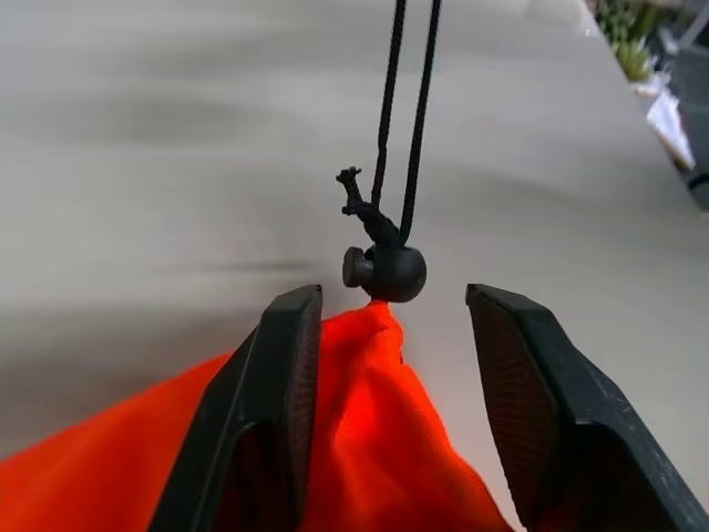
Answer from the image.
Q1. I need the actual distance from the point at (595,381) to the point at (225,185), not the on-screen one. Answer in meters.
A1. 0.131 meters.

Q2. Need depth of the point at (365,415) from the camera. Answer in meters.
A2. 0.098 meters.

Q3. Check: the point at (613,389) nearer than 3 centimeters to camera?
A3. No.

